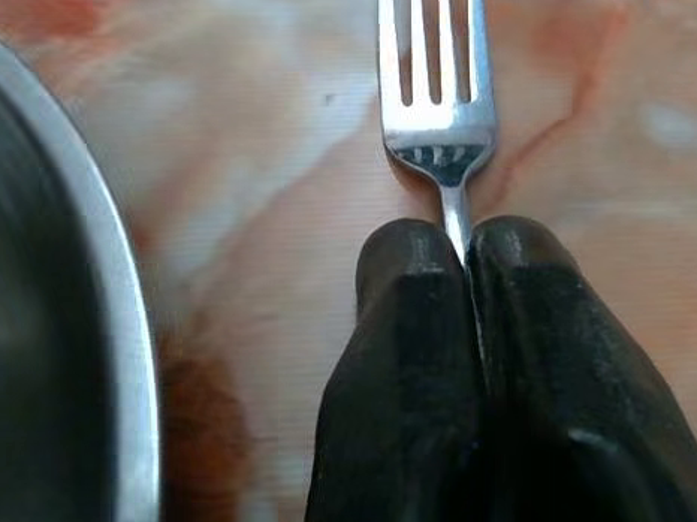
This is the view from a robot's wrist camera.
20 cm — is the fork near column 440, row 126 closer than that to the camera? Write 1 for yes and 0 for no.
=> 1
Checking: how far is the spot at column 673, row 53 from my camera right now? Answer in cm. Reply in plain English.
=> It's roughly 12.7 cm from the lens.
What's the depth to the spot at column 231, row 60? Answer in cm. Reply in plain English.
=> 12.8 cm.
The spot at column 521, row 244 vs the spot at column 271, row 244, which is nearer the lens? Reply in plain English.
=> The spot at column 521, row 244 is nearer.
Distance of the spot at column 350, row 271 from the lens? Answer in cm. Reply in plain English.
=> Its depth is about 10.3 cm.
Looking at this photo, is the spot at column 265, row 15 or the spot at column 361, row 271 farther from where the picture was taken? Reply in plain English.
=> The spot at column 265, row 15 is the farther one.
